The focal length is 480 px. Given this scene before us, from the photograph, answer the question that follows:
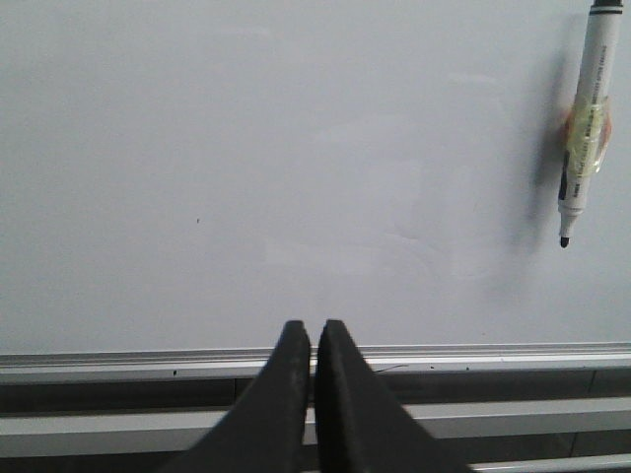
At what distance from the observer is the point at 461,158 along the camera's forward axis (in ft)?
0.92

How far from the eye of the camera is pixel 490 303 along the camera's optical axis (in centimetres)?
31.8

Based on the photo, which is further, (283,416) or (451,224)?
(451,224)

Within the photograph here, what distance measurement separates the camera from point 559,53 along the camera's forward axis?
0.27 m

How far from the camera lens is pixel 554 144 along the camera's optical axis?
28.5 cm

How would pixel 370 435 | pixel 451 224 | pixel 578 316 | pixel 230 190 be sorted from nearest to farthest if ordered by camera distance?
1. pixel 370 435
2. pixel 230 190
3. pixel 451 224
4. pixel 578 316

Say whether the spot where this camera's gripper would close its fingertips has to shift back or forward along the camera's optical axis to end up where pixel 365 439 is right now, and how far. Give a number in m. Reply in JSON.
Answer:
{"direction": "back", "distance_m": 0.048}

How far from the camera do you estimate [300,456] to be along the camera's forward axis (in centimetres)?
6.4

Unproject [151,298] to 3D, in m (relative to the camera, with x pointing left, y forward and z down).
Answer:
(0.097, 0.286, 0.048)

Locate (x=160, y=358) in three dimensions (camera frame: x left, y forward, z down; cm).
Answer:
(9.6, 30.1, 8.7)

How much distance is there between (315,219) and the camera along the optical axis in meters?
0.28

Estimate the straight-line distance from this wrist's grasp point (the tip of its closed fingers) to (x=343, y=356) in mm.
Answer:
25

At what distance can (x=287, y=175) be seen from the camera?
0.892 feet

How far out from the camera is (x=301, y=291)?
29.8cm

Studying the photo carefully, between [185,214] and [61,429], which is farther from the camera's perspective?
[61,429]

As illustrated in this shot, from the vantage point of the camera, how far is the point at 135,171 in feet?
0.86

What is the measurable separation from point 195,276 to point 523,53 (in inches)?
8.70

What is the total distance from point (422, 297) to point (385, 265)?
35 millimetres

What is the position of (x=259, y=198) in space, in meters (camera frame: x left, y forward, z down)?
(0.032, 0.274, -0.010)

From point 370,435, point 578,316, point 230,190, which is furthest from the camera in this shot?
point 578,316

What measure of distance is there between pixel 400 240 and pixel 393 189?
0.03 m

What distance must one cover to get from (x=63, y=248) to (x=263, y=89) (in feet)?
0.46

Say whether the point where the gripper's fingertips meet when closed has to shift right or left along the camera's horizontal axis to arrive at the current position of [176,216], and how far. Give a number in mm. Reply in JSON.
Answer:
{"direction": "left", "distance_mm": 77}

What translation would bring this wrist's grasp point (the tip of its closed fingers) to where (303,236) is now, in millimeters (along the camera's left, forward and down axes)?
(7, 169, -22)

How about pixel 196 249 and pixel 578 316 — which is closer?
pixel 196 249

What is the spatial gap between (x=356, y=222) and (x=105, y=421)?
0.649 ft
